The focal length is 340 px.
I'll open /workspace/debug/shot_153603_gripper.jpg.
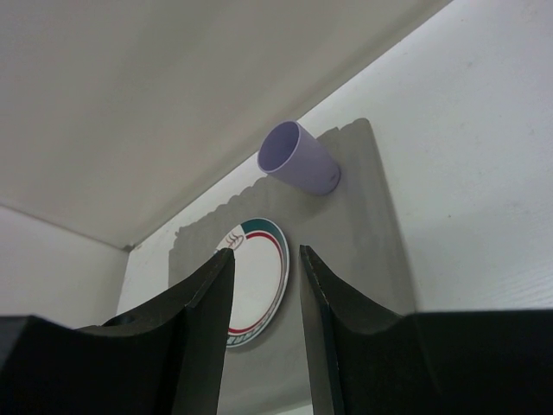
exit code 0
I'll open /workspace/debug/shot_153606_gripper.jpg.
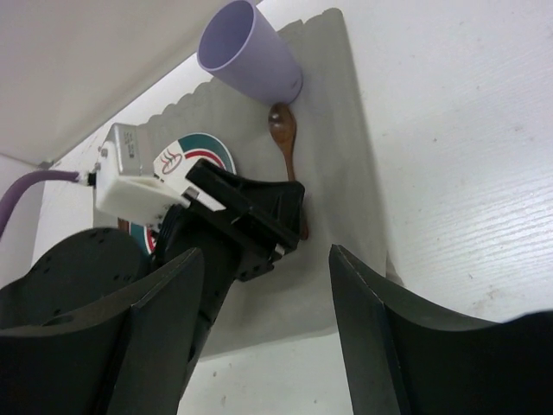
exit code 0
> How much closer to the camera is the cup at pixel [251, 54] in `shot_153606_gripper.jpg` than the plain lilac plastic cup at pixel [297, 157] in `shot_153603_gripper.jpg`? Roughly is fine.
11 centimetres.
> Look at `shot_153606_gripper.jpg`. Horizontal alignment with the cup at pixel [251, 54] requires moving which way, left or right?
Left.
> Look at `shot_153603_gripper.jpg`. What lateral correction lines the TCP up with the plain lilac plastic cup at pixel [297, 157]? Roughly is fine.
Right: 3 centimetres.
